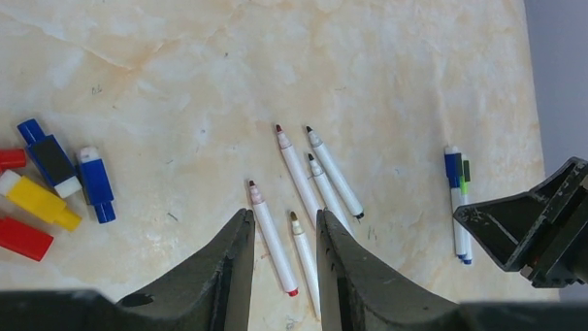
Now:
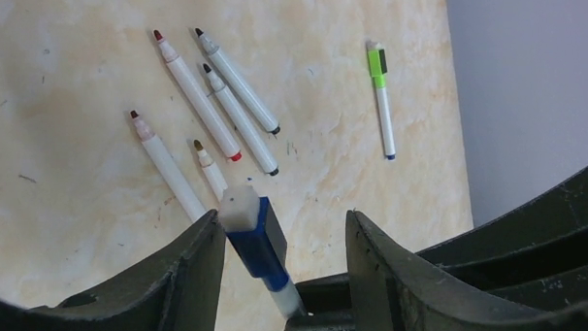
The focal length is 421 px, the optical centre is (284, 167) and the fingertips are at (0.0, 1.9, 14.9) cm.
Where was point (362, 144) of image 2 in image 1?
[440, 243]
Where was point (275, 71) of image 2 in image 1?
[365, 166]
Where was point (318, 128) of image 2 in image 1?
[399, 221]
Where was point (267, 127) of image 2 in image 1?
[352, 211]
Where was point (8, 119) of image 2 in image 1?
[170, 173]
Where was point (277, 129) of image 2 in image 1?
[361, 215]
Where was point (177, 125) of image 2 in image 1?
[281, 197]
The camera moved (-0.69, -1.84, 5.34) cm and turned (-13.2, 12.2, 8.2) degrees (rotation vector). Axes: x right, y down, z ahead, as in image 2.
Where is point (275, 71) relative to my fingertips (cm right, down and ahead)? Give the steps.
In image 1: (365, 166)
Lens distortion: small
With the camera's turn undone = (365, 166) rotated by (13.2, -12.2, -8.2) degrees = (267, 63)
Shift in x = 267 - 275 = -8 px, too small to triangulate
Depth ≈ 29.5 cm
Right of the camera = (x - centre x) * depth / focal length = (275 - 284) * 29.5 / 421 = -0.6 cm
Down from the camera = (y - centre y) * depth / focal length = (71 - 167) * 29.5 / 421 = -6.7 cm
From the fingertips = (right, down, depth) - fingertips = (-0.6, -6.7, 29.5) - (0.0, 1.9, 14.9) = (-0.6, -8.6, 14.6) cm
Would the fingertips close on that exact spot? no
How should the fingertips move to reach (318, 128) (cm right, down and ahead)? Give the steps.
In image 1: (399, 221)
Lens distortion: small
With the camera's turn undone = (399, 221) rotated by (13.2, -12.2, -8.2) degrees = (306, 113)
Shift in y = 113 - 128 = -15 px
Pixels from centre = 113 - 167 = -54 px
Depth = (focal length * move down - pixels from centre * move ahead) / shift = (421 * (-1.84) - (-54) * 5.34) / (-15) = (-774.64 - (-288.36)) / (-15) = -486.28 / (-15) = 32.4 cm
Right of the camera = (x - centre x) * depth / focal length = (318 - 284) * 32.4 / 421 = 2.6 cm
Down from the camera = (y - centre y) * depth / focal length = (128 - 167) * 32.4 / 421 = -3.0 cm
From the fingertips = (right, down, depth) - fingertips = (2.6, -3.0, 32.4) - (0.0, 1.9, 14.9) = (2.6, -4.9, 17.5) cm
Would the fingertips close on that exact spot? no
